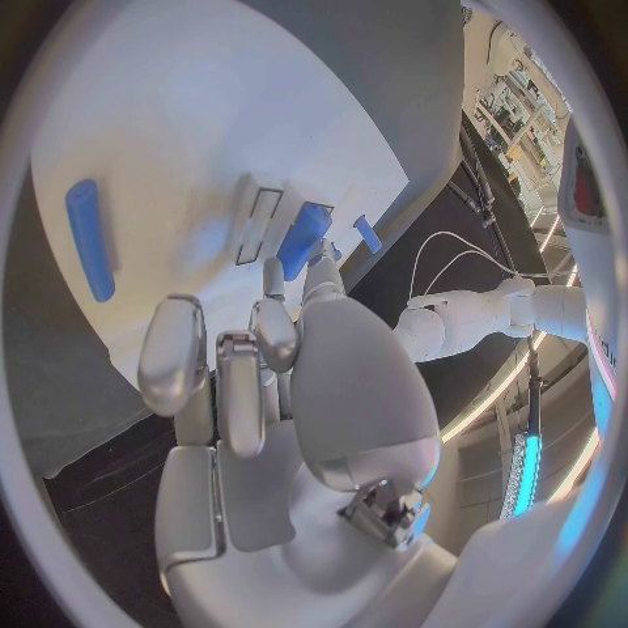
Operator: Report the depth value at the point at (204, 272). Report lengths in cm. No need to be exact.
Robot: 12 cm
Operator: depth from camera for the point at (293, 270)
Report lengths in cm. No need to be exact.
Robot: 15 cm
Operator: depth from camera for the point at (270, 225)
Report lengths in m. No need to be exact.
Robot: 0.11 m
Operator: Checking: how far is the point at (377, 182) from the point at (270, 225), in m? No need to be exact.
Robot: 0.15 m
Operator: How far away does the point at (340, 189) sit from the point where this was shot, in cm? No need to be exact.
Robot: 15 cm
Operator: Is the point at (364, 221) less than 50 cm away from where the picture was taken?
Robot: yes
